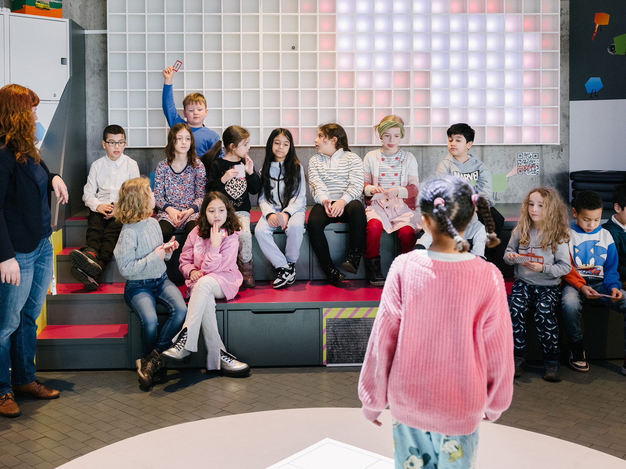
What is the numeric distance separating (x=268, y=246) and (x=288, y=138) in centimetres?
77

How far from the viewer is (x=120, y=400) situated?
292 cm

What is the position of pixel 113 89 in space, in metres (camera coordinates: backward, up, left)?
(-4.88, 1.23, 1.69)

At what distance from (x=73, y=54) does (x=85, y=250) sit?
1816 mm

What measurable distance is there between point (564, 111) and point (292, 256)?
302 centimetres

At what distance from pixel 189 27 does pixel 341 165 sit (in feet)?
6.39

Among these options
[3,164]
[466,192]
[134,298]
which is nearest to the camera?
[466,192]

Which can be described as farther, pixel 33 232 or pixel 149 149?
pixel 149 149

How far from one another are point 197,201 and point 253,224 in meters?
0.42

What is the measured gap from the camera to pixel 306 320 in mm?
3426

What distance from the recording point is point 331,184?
13.4 feet

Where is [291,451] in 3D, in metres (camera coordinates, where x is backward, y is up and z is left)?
(-2.09, -0.79, 0.08)

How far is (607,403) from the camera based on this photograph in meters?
2.88

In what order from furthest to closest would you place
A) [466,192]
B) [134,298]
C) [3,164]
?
[134,298] > [3,164] > [466,192]

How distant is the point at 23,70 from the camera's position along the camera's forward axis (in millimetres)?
4227

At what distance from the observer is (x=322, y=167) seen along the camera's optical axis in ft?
13.6

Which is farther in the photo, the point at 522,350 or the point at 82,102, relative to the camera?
the point at 82,102

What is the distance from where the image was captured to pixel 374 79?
5.00 metres

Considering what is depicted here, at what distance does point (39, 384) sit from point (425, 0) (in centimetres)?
416

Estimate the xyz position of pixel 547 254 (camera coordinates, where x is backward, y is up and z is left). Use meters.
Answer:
(-3.39, -0.12, -1.38)

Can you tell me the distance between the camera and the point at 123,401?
115 inches

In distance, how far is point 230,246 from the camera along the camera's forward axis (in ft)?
11.3

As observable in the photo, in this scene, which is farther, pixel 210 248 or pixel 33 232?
pixel 210 248
